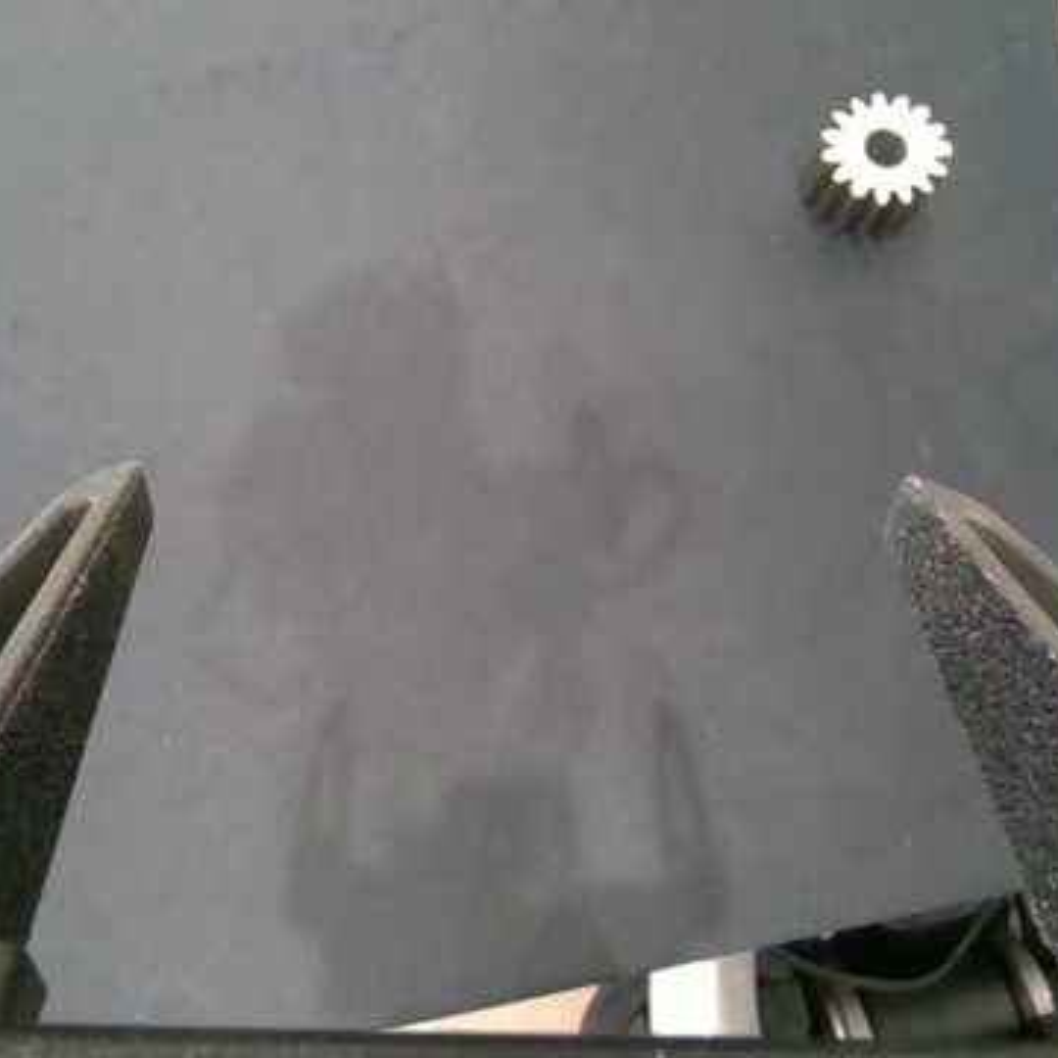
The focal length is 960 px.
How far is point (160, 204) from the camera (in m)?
0.357
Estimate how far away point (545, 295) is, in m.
0.343
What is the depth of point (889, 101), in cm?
35.5
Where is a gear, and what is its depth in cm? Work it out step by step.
Position in the image: (874, 171)
Edges: (823, 142), (931, 188)
Span in the image = sqrt((931 - 823)^2 + (188 - 142)^2) = 117 px
Real span ≈ 3.9 cm
Depth = focal length * real span / span in the image = 960 * 3.9 / 117 = 32.0 cm
